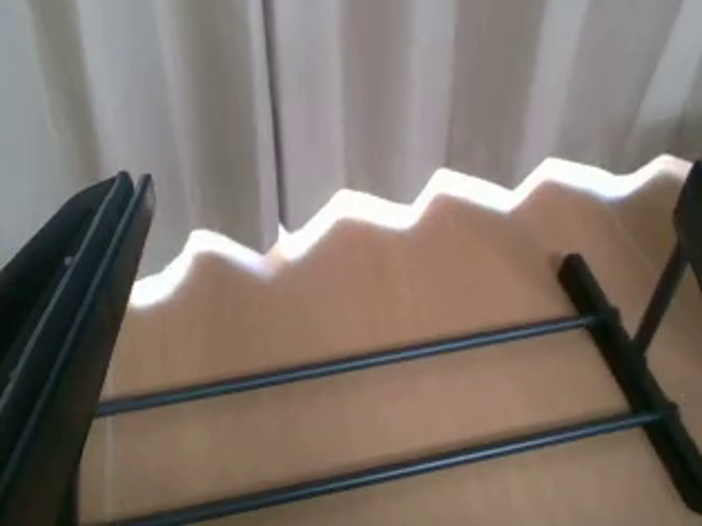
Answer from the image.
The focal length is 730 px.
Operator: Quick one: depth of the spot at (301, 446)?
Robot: 955 millimetres
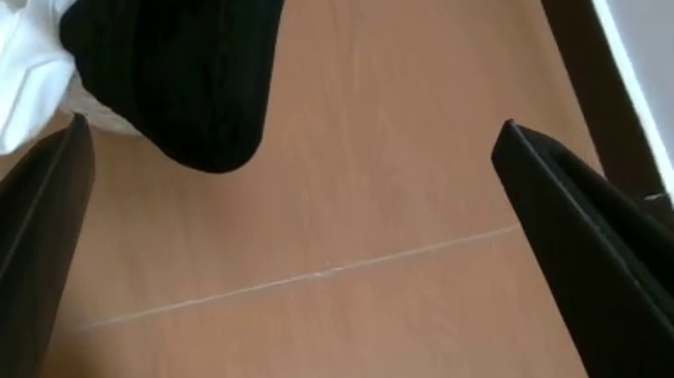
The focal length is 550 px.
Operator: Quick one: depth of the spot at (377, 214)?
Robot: 755 millimetres
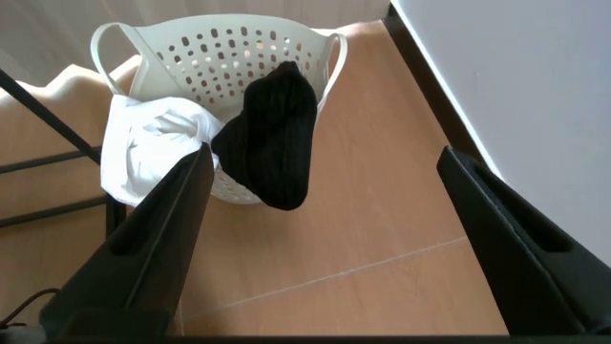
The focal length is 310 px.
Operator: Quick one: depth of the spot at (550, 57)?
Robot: 602 millimetres
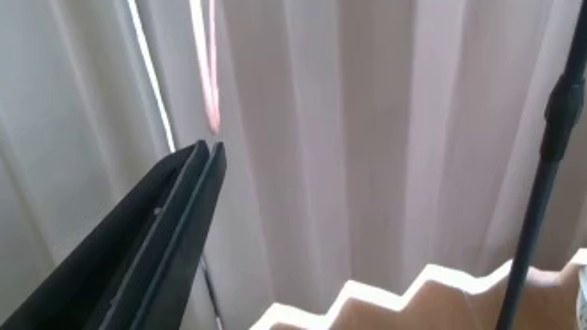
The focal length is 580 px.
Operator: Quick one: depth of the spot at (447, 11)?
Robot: 934 millimetres
